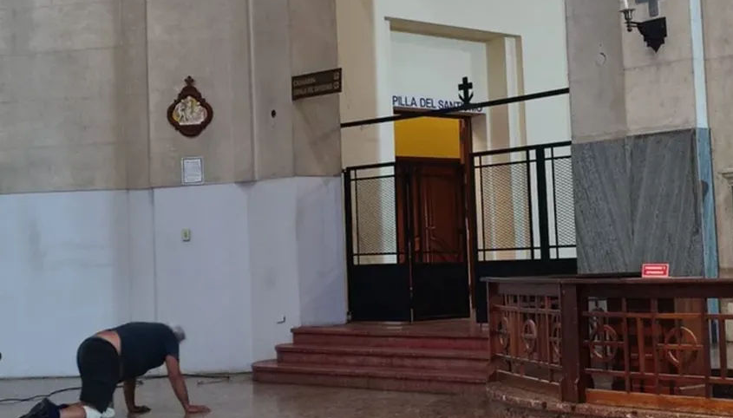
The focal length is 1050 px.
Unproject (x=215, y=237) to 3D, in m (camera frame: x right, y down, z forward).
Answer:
(-1.60, 0.30, 11.17)

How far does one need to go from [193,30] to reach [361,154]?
2.55 meters

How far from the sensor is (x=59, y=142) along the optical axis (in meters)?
11.6

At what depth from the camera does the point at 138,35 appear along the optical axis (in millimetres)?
11566

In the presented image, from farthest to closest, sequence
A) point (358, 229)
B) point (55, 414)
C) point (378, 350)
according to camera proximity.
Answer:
1. point (358, 229)
2. point (378, 350)
3. point (55, 414)

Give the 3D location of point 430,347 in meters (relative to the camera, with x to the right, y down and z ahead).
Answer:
(0.58, 1.25, 9.50)

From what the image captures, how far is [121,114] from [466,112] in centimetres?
474

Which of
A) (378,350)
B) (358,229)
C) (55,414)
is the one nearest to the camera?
(55,414)

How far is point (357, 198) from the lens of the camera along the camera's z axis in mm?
11485

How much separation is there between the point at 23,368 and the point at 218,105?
3.55 meters

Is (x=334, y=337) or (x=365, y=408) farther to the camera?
(x=334, y=337)

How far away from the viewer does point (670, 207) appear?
25.6ft

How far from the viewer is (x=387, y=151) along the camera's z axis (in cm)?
1284

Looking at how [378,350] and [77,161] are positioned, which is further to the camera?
[77,161]

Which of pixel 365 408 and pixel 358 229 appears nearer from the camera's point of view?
pixel 365 408

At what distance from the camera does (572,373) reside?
223 inches

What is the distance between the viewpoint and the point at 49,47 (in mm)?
11638

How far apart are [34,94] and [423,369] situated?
5499 mm

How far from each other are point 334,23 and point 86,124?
9.61ft

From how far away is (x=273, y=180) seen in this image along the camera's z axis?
1102cm

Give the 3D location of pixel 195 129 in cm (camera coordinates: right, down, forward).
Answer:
(-182, -85, 1125)

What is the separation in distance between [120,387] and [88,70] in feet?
11.6

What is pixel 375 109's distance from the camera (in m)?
12.8
